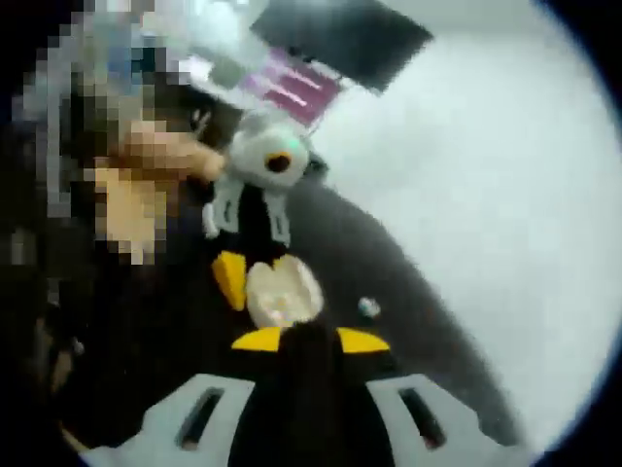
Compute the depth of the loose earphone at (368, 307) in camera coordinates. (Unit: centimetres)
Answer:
25.3 cm
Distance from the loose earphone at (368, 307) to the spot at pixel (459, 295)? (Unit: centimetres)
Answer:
46.6 cm
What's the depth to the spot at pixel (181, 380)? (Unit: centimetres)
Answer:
8.4 cm
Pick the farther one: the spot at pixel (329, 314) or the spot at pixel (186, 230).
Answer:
the spot at pixel (329, 314)
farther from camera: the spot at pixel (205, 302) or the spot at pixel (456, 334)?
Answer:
the spot at pixel (456, 334)
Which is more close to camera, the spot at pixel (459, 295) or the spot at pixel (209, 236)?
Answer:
the spot at pixel (209, 236)
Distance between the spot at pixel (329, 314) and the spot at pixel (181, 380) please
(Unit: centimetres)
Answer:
17.0 cm
